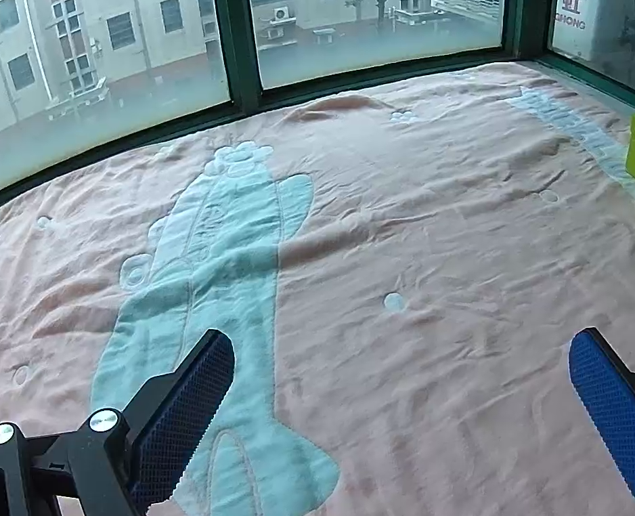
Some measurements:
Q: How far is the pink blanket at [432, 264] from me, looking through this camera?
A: About 379 millimetres
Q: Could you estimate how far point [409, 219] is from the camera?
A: About 432 millimetres
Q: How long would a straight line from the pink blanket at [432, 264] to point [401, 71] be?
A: About 523 millimetres
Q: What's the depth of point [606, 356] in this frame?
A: About 83 millimetres
